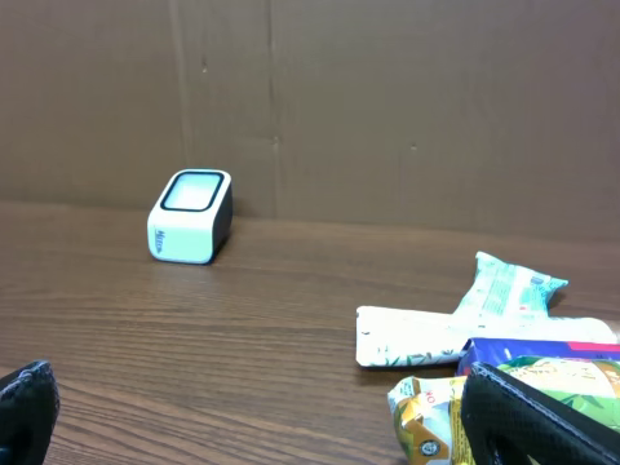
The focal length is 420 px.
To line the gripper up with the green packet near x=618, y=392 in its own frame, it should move 17.6 centimeters to the right and 8.5 centimeters down.
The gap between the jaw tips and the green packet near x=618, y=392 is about 21.2 centimeters.
